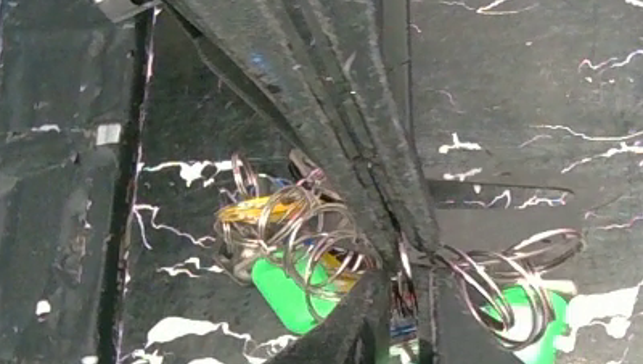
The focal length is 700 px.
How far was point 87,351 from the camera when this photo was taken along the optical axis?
0.28m

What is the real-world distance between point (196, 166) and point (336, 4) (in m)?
0.18

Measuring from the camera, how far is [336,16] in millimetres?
121

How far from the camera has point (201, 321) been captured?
272 millimetres

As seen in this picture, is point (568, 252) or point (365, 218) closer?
point (365, 218)

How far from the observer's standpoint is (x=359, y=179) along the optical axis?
0.13 meters

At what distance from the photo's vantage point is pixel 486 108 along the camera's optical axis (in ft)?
0.91

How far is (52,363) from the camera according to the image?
281mm

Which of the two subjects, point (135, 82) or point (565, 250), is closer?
point (565, 250)

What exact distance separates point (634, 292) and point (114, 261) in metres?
0.20

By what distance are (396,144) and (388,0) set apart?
0.05 m

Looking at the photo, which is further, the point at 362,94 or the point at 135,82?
the point at 135,82

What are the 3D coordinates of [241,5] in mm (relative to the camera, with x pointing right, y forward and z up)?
(-13, 121, 29)

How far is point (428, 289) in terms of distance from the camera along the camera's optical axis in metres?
0.13

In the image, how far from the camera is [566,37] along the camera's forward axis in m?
0.28

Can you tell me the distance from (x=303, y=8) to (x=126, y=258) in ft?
0.63

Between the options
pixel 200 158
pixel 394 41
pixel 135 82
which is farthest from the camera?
pixel 135 82

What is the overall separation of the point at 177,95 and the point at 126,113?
2.4cm

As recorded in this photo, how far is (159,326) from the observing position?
274 mm

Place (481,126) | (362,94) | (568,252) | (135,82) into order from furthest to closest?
(135,82) > (481,126) > (568,252) > (362,94)

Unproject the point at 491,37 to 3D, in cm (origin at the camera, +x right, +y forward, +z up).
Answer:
(7.2, 28.9, 6.1)

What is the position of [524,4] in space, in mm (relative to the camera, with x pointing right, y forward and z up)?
(87, 291, 76)

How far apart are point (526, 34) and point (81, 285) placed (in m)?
0.21
